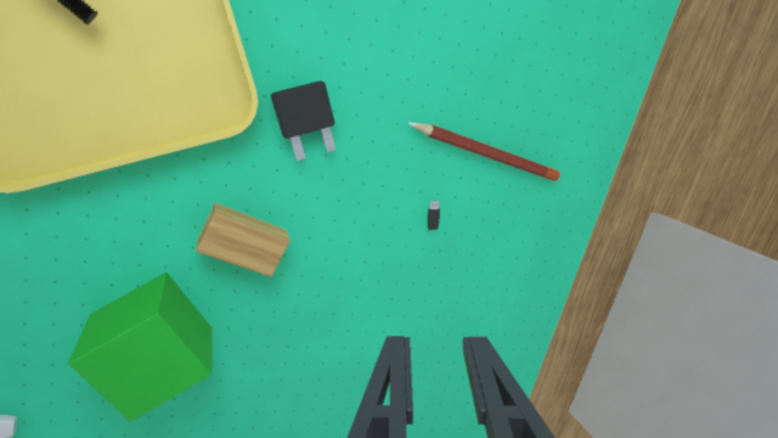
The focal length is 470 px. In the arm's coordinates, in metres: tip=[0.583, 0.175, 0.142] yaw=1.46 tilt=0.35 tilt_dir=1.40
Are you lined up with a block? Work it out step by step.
Block: pixel (242, 240)
Spot straight below the gripper: (297, 148)
Error right in the image ≈ -0.043 m
Error up in the image ≈ -0.057 m
Image right, in the arm's axes = (cos(yaw), sin(yaw)) = (cos(1.46), sin(1.46)) = (0.111, 0.994)
Image up, in the arm's axes = (-sin(yaw), cos(yaw)) = (-0.994, 0.111)
Move = error right × image right + error up × image up = -0.043 × (0.111, 0.994) + (-0.057) × (-0.994, 0.111) = (0.052, -0.049) m
New position = tip + move = (0.583, 0.175) + (0.052, -0.049) = (0.635, 0.126) m
Distance to move = √(0.052² + (-0.049)²) = 0.071 m
Lined up (within 0.02 m)? 0.071 ≥ 0.02, so no
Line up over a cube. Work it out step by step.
Cube: pixel (145, 348)
Spot straight below the gripper: (297, 148)
Error right in the image ≈ -0.107 m
Error up in the image ≈ -0.104 m
Image right, in the arm's axes = (cos(yaw), sin(yaw)) = (cos(1.46), sin(1.46)) = (0.111, 0.994)
Image up, in the arm's axes = (-sin(yaw), cos(yaw)) = (-0.994, 0.111)
Move = error right × image right + error up × image up = -0.107 × (0.111, 0.994) + (-0.104) × (-0.994, 0.111) = (0.091, -0.118) m
New position = tip + move = (0.583, 0.175) + (0.091, -0.118) = (0.674, 0.057) m
Distance to move = √(0.091² + (-0.118)²) = 0.149 m
Lined up before the move (within 0.02 m)? 0.149 ≥ 0.02, so no
